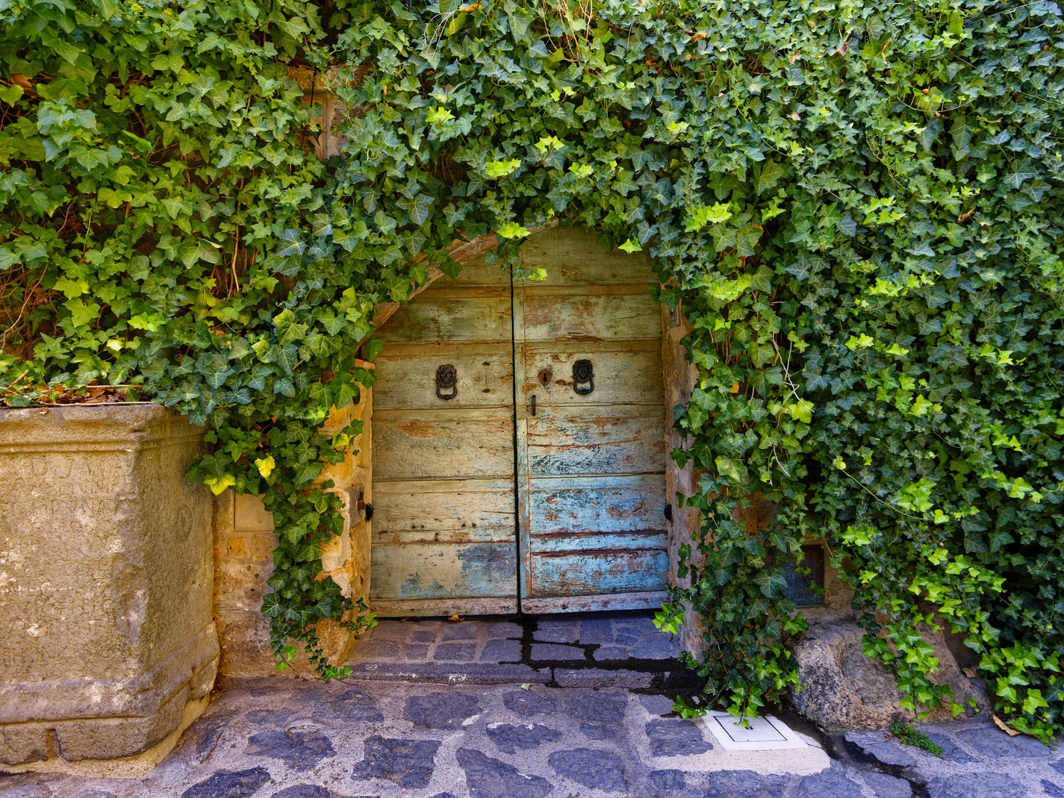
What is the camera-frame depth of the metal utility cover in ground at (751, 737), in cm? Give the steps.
Edge pixels: (702, 717), (810, 745)
True size parallel to the image plane ≈ 39.3 cm
Size in the image = √((810 − 702)² + (745 − 717)²) = 112 px
Focal length ≈ 610 px
Depth = focal length × true size ÷ size in the image = 610 × 39.3 ÷ 112 = 214.0 cm
